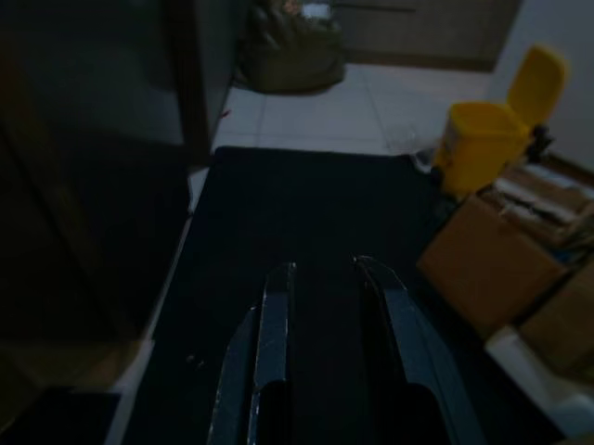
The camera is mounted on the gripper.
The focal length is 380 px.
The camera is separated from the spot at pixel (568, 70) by 41.3 inches.
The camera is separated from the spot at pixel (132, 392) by 32.2 inches.
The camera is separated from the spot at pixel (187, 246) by 44.9 inches.
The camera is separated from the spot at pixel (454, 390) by 2.6 inches.
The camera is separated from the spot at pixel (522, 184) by 33.0 inches.
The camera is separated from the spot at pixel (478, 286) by 34.7 inches.
